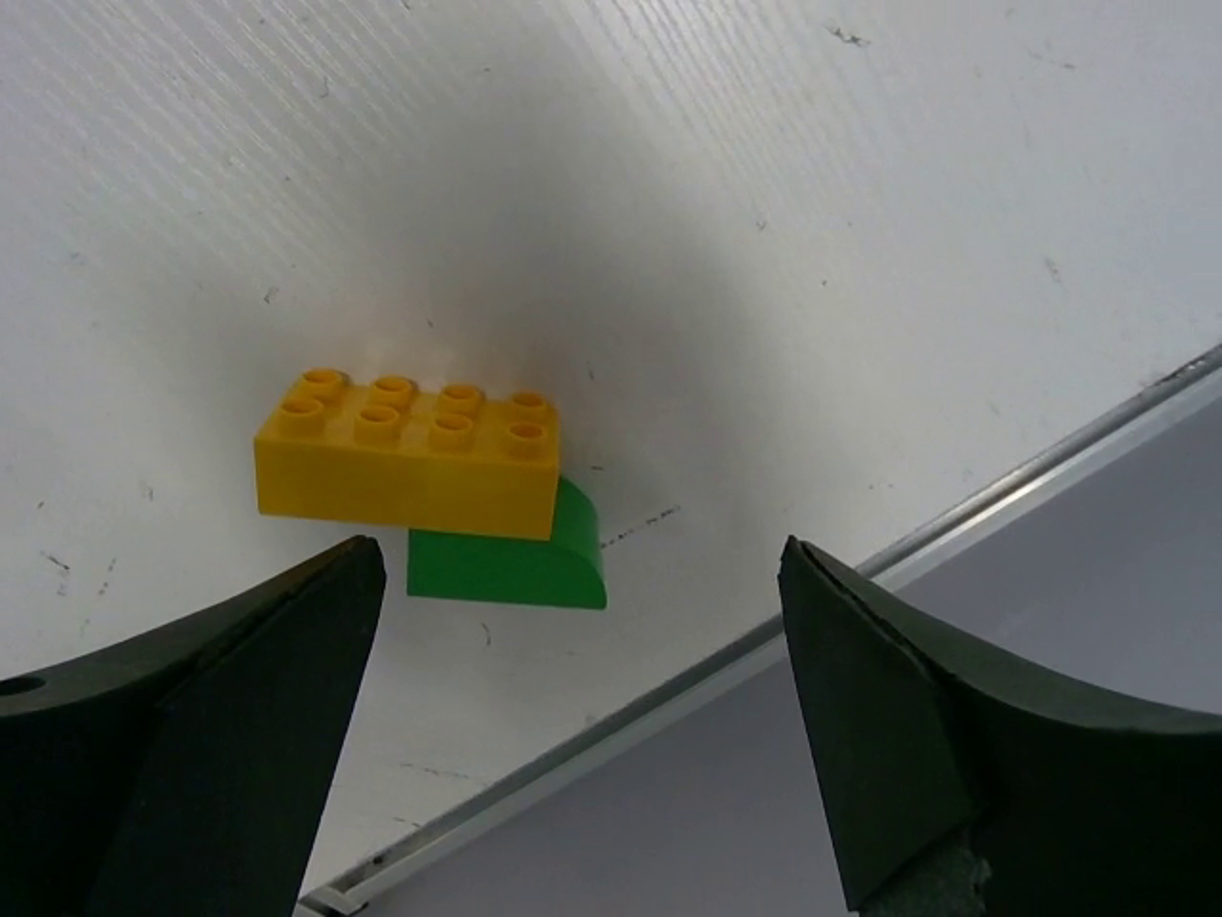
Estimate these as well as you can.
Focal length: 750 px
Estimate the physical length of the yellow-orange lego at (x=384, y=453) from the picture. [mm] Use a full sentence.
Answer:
The object referred to as the yellow-orange lego at (x=384, y=453) is roughly 63 millimeters long.
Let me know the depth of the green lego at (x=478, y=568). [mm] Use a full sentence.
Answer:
The green lego at (x=478, y=568) lies at roughly 175 millimeters from the camera.
